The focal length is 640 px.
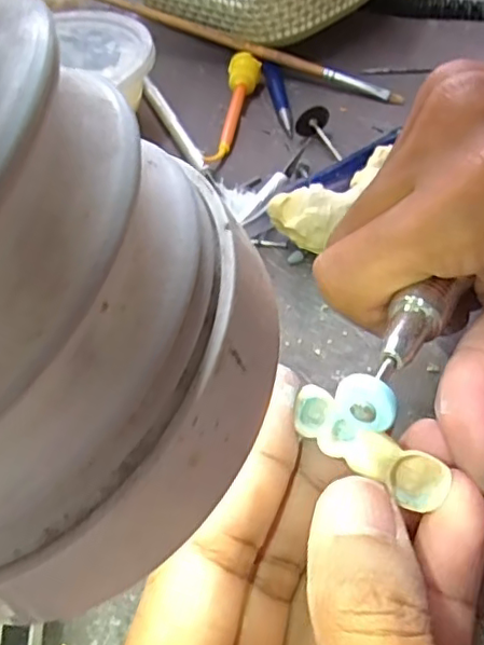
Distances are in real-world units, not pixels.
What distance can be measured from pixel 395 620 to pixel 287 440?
1.54 inches

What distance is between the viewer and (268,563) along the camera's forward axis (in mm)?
141

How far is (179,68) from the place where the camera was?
370 millimetres

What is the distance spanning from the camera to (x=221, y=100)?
1.103 ft

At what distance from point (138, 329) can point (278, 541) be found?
0.092m

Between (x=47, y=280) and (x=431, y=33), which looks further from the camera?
(x=431, y=33)

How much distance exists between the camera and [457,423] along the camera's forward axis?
136 mm

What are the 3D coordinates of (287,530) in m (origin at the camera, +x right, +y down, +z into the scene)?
(0.010, 0.044, 0.142)

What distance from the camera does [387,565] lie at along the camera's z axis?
11.6cm

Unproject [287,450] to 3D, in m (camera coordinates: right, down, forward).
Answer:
(0.009, 0.026, 0.134)

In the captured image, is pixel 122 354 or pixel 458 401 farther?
pixel 458 401

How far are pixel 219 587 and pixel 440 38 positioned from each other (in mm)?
351

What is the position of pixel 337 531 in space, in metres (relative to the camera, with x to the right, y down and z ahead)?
(0.018, 0.038, 0.124)

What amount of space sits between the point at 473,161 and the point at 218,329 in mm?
96

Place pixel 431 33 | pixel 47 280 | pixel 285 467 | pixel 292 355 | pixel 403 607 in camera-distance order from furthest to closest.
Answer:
1. pixel 431 33
2. pixel 292 355
3. pixel 285 467
4. pixel 403 607
5. pixel 47 280

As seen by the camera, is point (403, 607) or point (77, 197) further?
point (403, 607)

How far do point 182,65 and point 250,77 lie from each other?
60mm

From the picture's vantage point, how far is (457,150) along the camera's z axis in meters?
0.148

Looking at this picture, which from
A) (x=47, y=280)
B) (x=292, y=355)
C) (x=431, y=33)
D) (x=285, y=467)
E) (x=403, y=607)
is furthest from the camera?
(x=431, y=33)

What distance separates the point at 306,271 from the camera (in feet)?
0.812

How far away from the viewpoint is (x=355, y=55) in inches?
14.21

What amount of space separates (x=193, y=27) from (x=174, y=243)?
334 mm

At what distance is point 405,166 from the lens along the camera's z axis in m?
0.161
